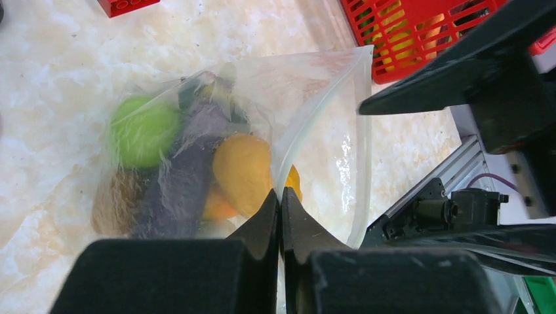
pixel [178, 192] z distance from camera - 22.8 cm
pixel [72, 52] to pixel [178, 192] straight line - 20.5 cm
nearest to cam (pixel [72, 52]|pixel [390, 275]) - pixel [390, 275]
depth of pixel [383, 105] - 17.9 cm
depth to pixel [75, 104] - 29.0 cm
